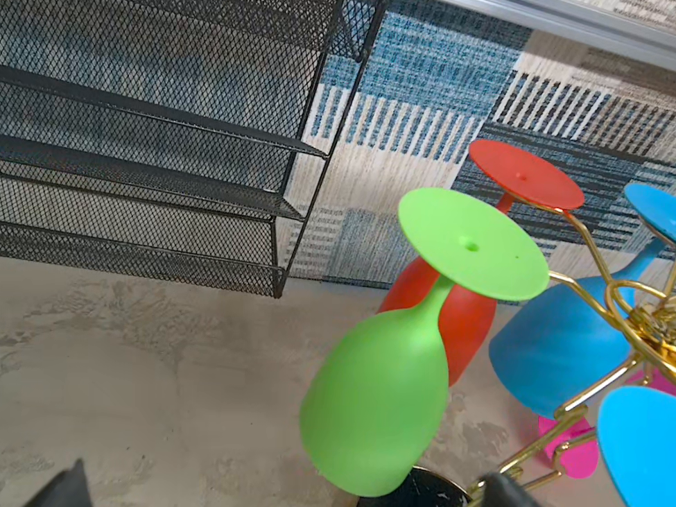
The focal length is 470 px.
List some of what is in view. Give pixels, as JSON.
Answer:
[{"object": "green glass", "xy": [371, 406]}]

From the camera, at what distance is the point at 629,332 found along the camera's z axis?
0.259 meters

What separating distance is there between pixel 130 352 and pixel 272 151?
0.257m

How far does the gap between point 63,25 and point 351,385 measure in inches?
16.38

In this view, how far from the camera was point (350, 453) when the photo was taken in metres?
0.280

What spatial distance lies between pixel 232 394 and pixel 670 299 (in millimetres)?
376

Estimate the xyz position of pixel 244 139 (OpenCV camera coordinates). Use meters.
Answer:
(-0.101, -0.112, 0.473)

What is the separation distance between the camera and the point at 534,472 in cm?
54.6

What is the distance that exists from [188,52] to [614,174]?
582 millimetres

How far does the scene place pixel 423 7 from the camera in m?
0.485

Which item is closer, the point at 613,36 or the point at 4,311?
the point at 4,311

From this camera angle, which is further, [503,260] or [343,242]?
[343,242]

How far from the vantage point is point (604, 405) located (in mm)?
174

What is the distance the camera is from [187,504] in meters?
0.392

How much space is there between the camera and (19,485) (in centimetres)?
35.4

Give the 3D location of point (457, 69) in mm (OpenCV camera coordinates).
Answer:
(131, -196, 538)

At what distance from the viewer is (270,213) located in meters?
0.536
